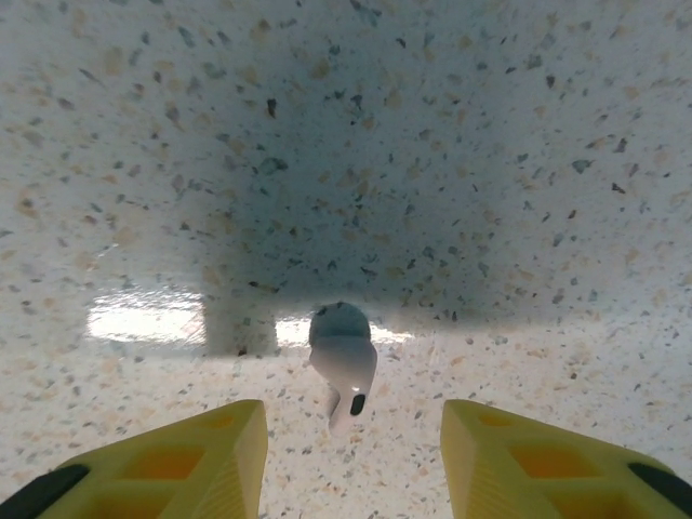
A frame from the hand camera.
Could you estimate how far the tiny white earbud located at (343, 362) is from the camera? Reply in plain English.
Around 10.3 cm.
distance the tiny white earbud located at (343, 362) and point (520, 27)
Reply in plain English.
Somewhere around 8.3 cm.
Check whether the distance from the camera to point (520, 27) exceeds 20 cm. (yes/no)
No.
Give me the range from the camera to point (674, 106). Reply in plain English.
It's about 9.5 cm away.
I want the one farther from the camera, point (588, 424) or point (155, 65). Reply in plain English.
Probably point (588, 424).
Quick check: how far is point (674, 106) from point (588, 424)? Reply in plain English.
Just about 9.2 cm.
